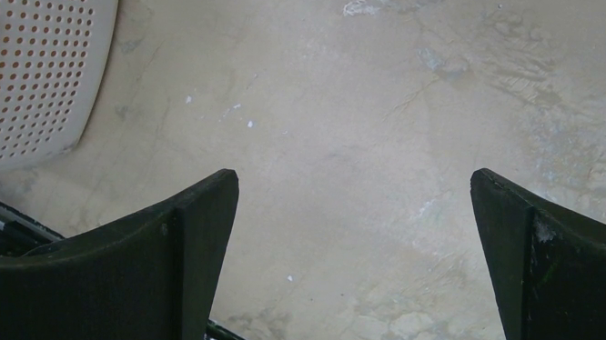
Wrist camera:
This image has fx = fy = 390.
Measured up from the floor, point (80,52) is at 4.5 cm.
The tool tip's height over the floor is 21.3 cm.
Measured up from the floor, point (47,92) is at 6.8 cm.
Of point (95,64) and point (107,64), point (107,64) is lower.
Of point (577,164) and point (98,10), point (577,164) is lower.
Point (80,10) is 5.0 cm above the floor.
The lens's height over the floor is 35.5 cm.
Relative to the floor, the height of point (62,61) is 5.8 cm.
